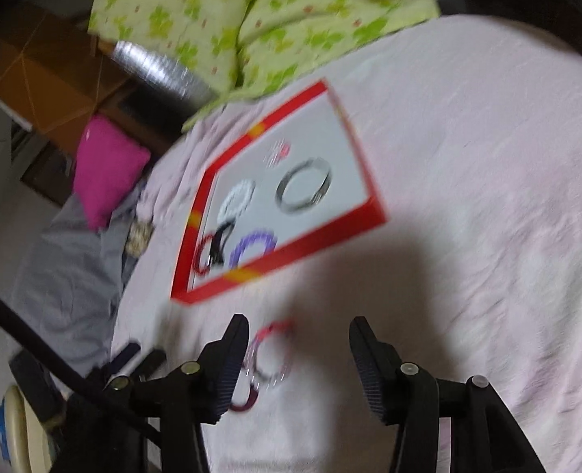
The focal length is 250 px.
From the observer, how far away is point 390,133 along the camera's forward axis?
0.220m

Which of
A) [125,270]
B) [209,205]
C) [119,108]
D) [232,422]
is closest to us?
[232,422]

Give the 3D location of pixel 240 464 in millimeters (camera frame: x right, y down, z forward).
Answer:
(-45, 192, 143)

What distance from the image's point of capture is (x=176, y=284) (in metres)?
0.300

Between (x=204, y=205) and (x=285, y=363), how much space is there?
1.005 ft

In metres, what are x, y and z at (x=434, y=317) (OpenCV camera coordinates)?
(0.085, 0.046, 0.124)

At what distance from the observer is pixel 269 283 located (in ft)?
0.741

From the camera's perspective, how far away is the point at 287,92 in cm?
49.6

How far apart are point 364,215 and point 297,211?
87mm

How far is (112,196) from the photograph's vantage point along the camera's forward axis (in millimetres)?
725

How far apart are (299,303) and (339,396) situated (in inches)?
3.19

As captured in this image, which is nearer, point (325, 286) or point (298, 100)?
point (325, 286)

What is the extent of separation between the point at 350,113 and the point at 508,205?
0.222 metres

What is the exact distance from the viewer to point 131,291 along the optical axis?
1.850 ft

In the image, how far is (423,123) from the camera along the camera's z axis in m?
0.200

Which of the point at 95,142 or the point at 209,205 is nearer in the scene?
the point at 209,205

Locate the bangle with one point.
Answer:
(248, 404)

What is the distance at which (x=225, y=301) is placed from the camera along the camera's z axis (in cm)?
25.9

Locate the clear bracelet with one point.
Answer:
(271, 350)
